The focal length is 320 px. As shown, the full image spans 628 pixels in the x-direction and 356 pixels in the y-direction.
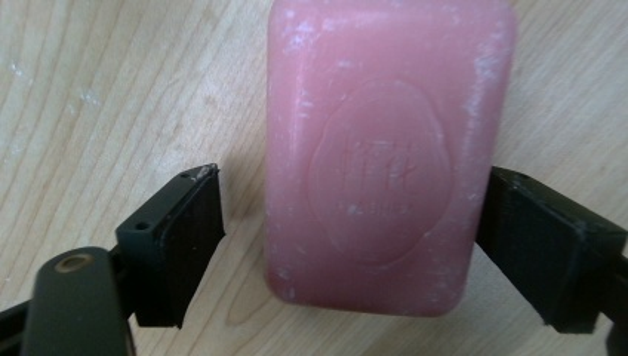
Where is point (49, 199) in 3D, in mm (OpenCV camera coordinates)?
(-91, 7, 109)

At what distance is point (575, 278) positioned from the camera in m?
0.061

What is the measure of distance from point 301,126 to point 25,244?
4.66 inches

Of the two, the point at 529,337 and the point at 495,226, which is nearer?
the point at 495,226

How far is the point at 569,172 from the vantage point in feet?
0.318

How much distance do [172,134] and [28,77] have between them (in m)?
0.046

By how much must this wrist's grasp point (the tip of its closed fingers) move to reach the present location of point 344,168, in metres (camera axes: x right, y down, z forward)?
(-0.003, -0.009, -0.048)

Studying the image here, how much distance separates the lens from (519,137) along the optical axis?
9.5 centimetres

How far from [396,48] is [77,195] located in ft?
0.365

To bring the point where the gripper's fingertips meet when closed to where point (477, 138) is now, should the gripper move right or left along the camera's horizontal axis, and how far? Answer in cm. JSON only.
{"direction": "right", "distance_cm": 2.2}

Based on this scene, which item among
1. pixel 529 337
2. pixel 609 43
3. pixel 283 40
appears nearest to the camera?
pixel 283 40

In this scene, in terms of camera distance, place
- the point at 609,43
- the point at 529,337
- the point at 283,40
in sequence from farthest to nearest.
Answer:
the point at 529,337 → the point at 609,43 → the point at 283,40

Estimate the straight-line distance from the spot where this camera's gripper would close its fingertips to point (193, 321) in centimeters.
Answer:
7.2

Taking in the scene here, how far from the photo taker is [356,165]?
0.065 m

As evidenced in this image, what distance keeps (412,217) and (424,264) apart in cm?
1.5

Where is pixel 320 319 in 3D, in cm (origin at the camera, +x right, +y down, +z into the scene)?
(0.2, 5.2, 11.7)

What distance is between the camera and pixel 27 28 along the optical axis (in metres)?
0.093

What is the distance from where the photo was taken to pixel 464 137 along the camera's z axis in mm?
63

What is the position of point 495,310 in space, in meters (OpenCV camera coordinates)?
(0.064, 0.046, 0.112)

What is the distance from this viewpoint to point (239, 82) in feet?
0.309

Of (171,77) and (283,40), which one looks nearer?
(283,40)

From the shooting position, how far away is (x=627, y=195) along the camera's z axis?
98mm

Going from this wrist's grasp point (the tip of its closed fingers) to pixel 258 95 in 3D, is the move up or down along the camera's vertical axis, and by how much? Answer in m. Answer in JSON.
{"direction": "up", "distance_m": 0.032}

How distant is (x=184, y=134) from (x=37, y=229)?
6.7 cm

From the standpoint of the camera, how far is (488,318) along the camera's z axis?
0.370ft

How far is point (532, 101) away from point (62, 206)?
15.4 cm

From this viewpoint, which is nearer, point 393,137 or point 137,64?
point 393,137
